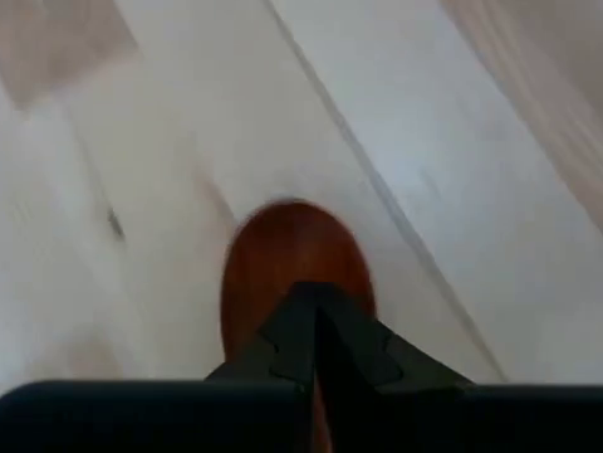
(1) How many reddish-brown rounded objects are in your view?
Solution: There is one reddish-brown rounded object in view.
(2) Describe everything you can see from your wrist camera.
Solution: My dark gripper is at the bottom of the view, over a smooth, rounded reddish-brown object that looks like a wooden spoon. Beneath it is a pale wooden surface made of planks, with a seam running diagonally and some browner patches near the corners. The picture is somewhat blurry.
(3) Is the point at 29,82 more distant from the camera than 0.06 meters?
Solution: yes
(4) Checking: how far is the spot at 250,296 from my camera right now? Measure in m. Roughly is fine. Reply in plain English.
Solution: By my estimate, the spot at 250,296 is 0.12 meters from the camera.
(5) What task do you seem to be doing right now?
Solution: I seem to be reaching for or picking up a reddish-brown object that looks like a wooden spoon.
